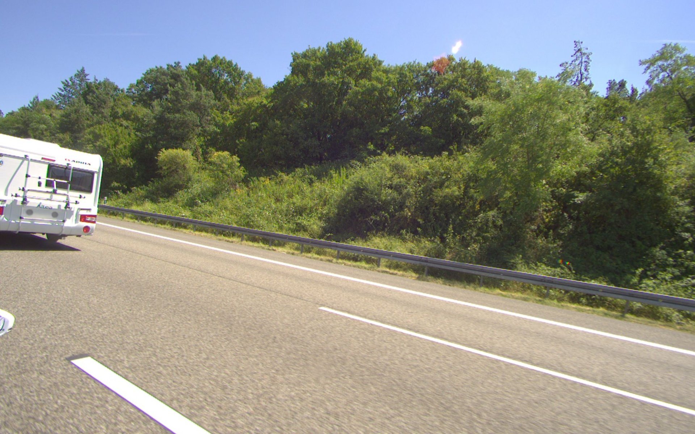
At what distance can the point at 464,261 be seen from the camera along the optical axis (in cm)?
1456

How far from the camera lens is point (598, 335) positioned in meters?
7.23

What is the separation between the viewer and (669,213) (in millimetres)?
13441

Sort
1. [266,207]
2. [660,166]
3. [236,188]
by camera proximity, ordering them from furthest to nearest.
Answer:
1. [236,188]
2. [266,207]
3. [660,166]

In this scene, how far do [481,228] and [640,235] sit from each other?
5911 millimetres

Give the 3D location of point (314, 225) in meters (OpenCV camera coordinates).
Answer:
(-1.97, -0.09, 20.26)

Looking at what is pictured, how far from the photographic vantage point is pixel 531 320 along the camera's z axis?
7.88 metres

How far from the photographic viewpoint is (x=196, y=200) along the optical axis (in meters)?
26.7

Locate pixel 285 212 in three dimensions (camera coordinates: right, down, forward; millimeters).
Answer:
(-3919, -876, 22048)

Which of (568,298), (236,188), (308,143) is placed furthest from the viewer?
(308,143)

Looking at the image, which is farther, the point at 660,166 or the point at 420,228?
the point at 420,228

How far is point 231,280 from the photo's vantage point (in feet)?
26.3

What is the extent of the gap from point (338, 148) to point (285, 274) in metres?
22.7

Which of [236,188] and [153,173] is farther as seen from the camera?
[153,173]

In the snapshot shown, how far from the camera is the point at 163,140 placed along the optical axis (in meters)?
34.7

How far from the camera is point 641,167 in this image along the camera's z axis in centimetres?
1326

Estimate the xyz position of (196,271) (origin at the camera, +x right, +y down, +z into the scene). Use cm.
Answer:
(-359, 103, 841)

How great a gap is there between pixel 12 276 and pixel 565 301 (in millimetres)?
14568

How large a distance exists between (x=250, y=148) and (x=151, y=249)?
21210mm

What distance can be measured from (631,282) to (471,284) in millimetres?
5583

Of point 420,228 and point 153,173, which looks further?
point 153,173

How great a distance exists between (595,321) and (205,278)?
9409mm

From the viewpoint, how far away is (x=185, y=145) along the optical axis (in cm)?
3431
